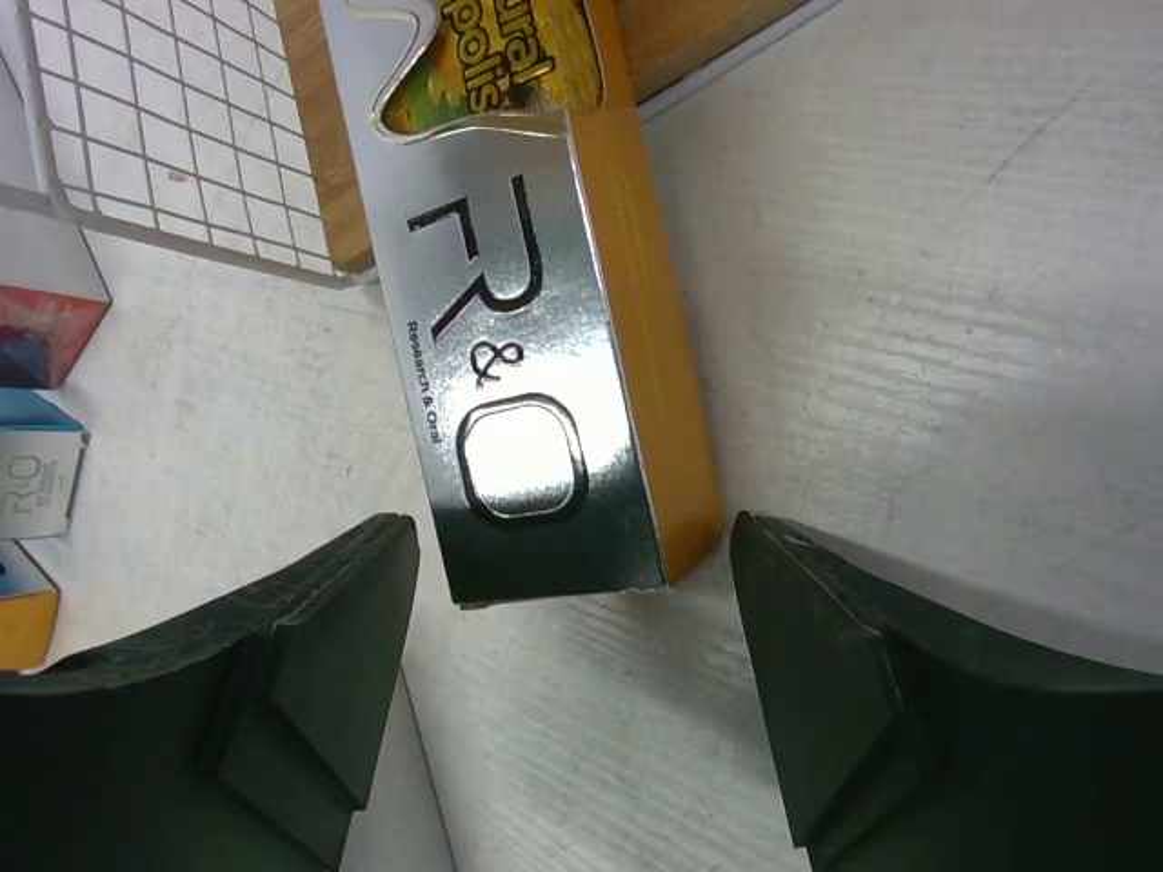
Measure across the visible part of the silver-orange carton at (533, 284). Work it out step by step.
Physical size ≈ 5.6 cm
Opposite edges: (389, 317), (668, 255)
Apparent size = √((668 - 389)² + (317 - 255)²) = 286 px
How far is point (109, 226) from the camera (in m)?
0.15
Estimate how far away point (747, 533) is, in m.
0.14
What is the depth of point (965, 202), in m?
0.13
